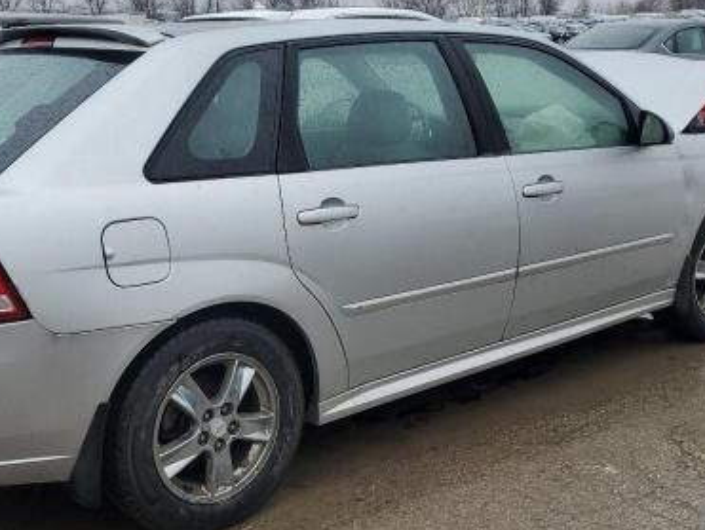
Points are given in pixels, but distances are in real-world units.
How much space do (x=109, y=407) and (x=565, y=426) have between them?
6.61 ft

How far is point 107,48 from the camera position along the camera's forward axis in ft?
10.4

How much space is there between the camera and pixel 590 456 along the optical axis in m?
3.80

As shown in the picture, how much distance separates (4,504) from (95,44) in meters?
1.62

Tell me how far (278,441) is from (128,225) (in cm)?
94

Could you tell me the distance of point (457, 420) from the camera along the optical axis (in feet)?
13.6

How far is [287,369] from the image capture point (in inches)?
127

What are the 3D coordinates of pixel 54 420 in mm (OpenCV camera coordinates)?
(-837, 438, 2718)

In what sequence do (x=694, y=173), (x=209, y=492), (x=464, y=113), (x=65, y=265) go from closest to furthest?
(x=65, y=265)
(x=209, y=492)
(x=464, y=113)
(x=694, y=173)

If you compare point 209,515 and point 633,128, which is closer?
point 209,515

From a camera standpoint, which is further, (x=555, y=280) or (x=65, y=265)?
(x=555, y=280)

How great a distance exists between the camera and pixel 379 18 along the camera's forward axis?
12.7 feet

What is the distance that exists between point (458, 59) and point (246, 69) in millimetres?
1018

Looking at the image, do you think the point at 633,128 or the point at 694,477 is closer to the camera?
the point at 694,477

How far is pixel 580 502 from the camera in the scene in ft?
11.3

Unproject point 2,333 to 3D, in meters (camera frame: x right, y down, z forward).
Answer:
(-0.93, 0.18, 2.58)

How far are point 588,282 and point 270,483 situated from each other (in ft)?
5.76

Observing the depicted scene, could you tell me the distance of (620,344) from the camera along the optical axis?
5.13m

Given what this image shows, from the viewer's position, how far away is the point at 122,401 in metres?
2.85

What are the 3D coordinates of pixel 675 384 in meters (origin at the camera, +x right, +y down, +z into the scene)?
(1.45, 0.54, 4.58)

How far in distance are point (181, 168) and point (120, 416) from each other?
0.76m

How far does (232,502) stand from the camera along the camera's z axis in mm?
3163

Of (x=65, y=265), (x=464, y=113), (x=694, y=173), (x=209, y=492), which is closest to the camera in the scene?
(x=65, y=265)
